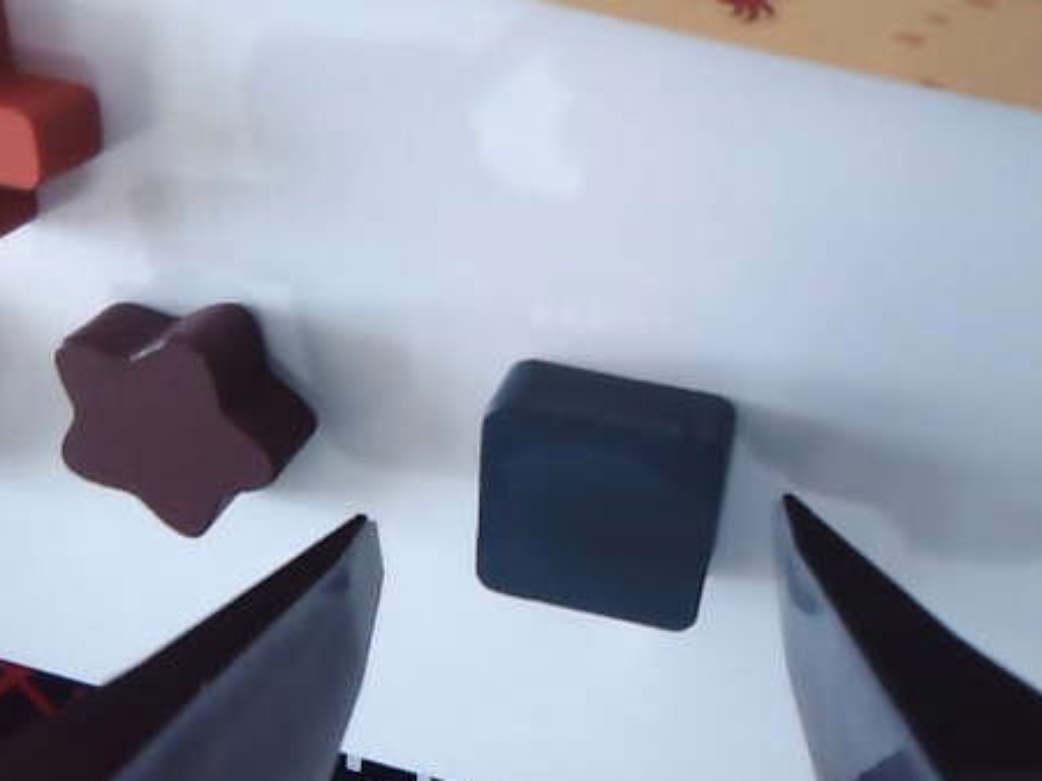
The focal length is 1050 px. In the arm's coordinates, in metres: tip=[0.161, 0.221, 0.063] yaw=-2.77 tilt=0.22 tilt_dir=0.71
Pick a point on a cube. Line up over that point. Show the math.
Cube: pixel (603, 492)
Spot straight below the gripper: (580, 519)
Error right in the picture ≈ 0.003 m
Error up in the picture ≈ 0.005 m
Picture right, in the arm's axes = (cos(yaw), sin(yaw)) = (cos(-2.77), sin(-2.77)) = (-0.932, -0.363)
Picture up, in the arm's axes = (-sin(yaw), cos(yaw)) = (0.363, -0.932)
Move = error right × picture right + error up × picture up = 0.003 × (-0.932, -0.363) + 0.005 × (0.363, -0.932) = (-0.001, -0.006) m
Target = tip + move = (0.161, 0.221) + (-0.001, -0.006) = (0.160, 0.215) m
Length of the move = √((-0.001)² + (-0.006)²) = 0.006 m
Lined up before moving (within 0.02 m)? 0.006 < 0.02, so yes
